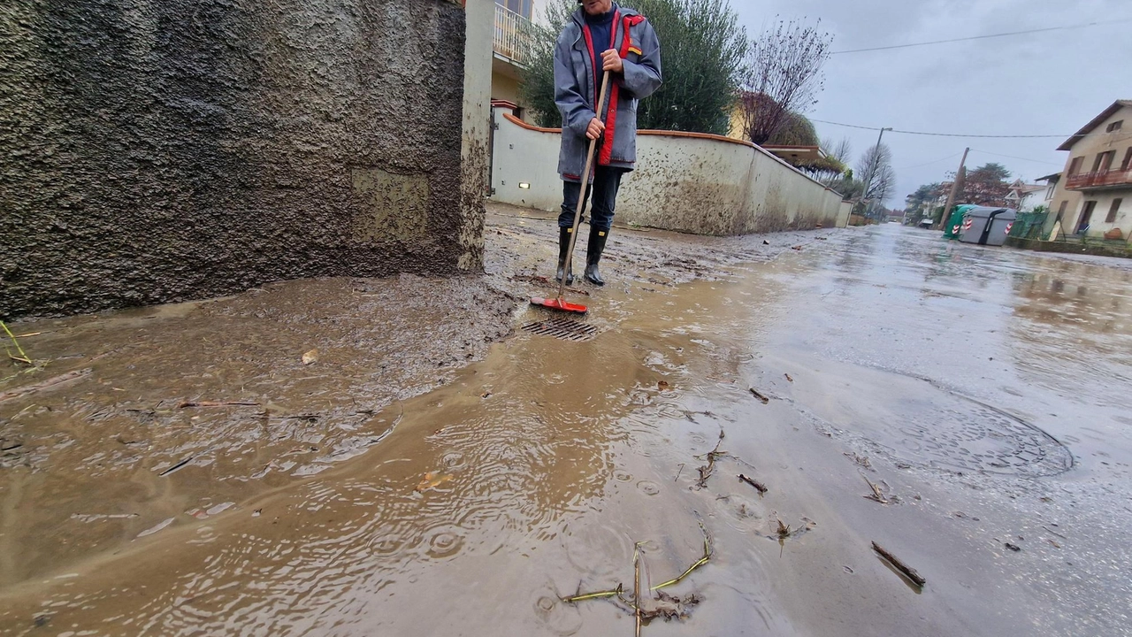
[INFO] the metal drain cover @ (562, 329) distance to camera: 9.0 ft
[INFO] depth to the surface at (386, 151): 9.0 ft
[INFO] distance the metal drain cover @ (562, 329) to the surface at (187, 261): 5.4 ft
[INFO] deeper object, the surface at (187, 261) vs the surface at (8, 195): the surface at (187, 261)
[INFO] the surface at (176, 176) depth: 7.3 ft
